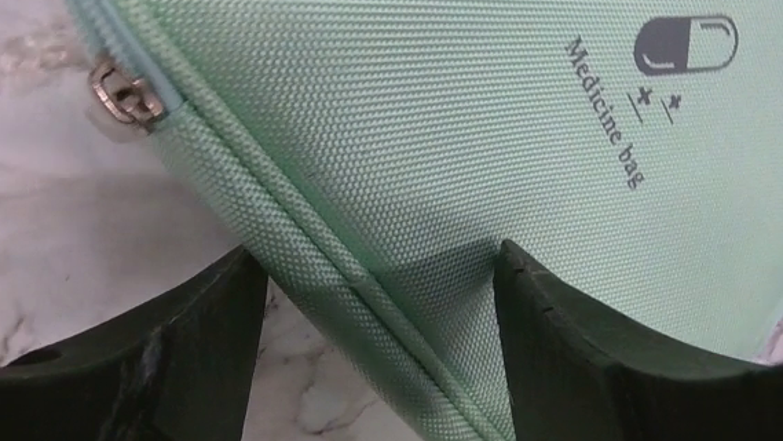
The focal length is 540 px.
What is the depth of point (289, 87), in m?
0.117
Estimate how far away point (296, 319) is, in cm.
20.9
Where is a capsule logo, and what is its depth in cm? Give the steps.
Position in the image: (673, 46)
Endpoints: (683, 16), (688, 72)
Apparent size = √((688 − 683)² + (72 − 16)²) = 56 px
Real size ≈ 1.8 cm
Depth = focal length × real size ÷ apparent size = 540 × 1.8 ÷ 56 = 17.4 cm
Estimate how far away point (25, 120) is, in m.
0.157
